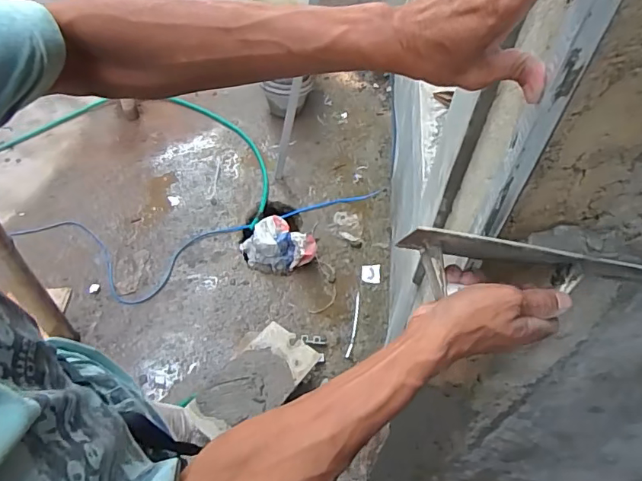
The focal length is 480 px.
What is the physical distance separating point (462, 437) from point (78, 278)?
4.538 ft

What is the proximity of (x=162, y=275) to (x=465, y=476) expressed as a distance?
1.158 metres

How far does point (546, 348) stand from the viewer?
61.9 cm

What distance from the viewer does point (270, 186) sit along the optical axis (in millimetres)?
2053

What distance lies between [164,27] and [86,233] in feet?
5.538

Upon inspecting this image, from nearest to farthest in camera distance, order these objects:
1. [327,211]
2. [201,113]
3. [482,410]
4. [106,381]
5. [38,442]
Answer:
1. [38,442]
2. [106,381]
3. [482,410]
4. [327,211]
5. [201,113]

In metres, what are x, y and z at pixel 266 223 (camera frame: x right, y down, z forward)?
(-0.206, -0.064, 1.786)

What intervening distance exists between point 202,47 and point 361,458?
1.293 meters

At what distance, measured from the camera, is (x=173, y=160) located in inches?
82.12

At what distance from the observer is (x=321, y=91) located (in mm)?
2506

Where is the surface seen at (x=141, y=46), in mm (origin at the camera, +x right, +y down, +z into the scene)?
(-129, -140, 341)

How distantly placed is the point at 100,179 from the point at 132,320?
0.703 m

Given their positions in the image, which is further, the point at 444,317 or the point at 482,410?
the point at 482,410

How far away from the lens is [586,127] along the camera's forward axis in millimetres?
364

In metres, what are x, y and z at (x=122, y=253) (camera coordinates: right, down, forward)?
(-0.745, 0.047, 1.770)

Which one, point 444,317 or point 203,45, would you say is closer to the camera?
point 203,45

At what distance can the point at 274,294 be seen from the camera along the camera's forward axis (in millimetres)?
1720

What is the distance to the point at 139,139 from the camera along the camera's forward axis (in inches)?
84.47

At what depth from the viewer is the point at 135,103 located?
7.357ft

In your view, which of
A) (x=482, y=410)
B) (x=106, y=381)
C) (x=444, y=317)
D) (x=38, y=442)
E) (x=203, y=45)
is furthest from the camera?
(x=482, y=410)

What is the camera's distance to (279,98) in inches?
85.05

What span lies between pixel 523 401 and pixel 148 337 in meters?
1.202

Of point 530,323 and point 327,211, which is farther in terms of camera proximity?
point 327,211
